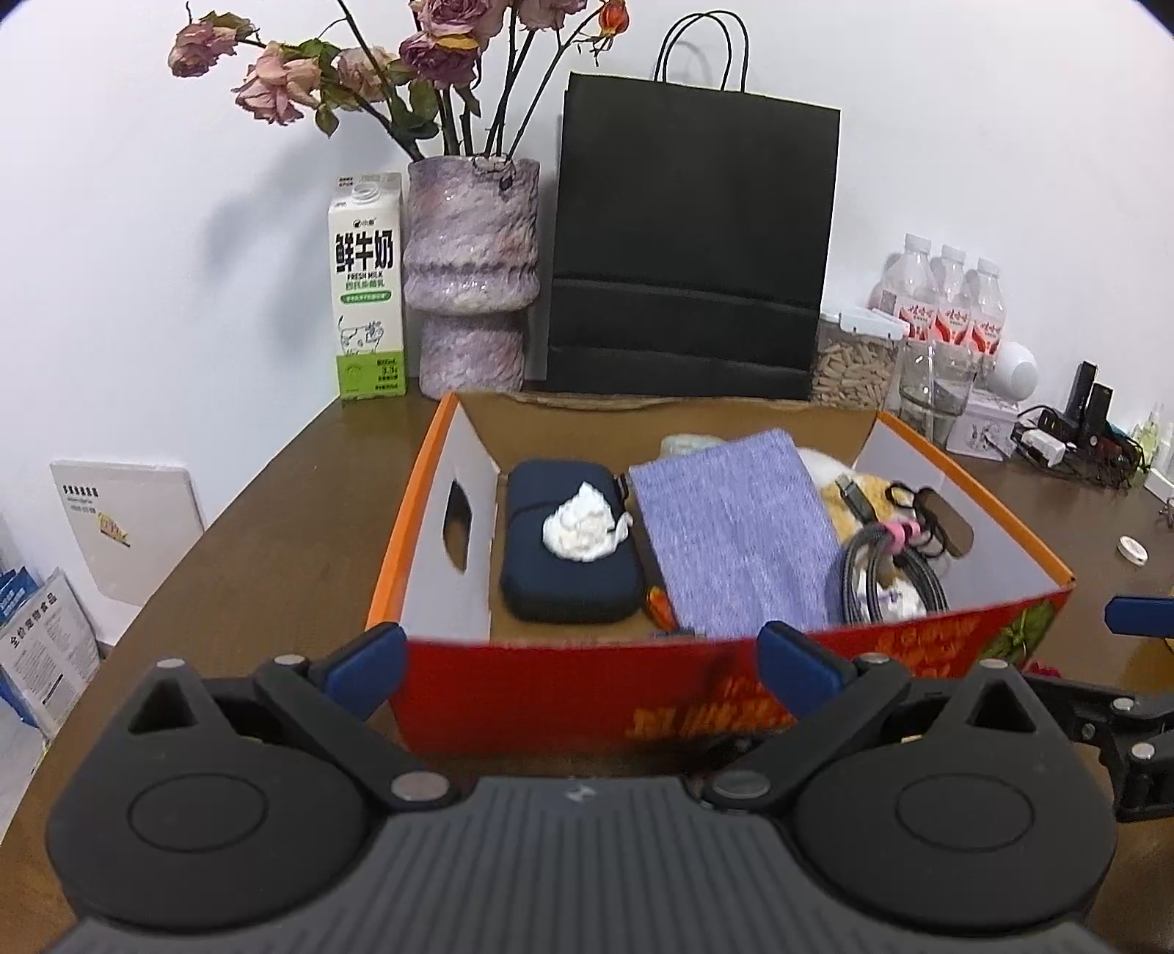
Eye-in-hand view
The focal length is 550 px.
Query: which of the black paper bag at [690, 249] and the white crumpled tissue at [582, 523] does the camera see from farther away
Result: the black paper bag
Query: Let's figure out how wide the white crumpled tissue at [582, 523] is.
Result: 34 mm
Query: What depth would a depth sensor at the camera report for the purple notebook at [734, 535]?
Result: 278 mm
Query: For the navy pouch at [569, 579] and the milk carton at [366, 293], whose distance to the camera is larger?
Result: the milk carton
